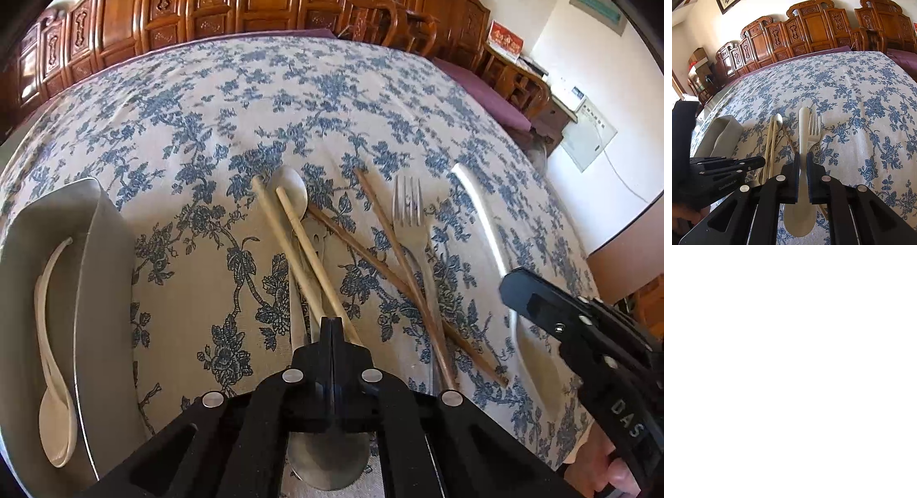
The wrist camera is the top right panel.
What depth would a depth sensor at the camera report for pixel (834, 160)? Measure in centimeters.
16.3
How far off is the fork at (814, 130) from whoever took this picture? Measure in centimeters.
21.5
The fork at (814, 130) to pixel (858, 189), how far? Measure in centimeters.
15.9
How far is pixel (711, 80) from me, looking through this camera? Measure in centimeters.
146.0
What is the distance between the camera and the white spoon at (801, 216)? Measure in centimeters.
9.9
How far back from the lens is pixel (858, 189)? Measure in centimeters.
5.9
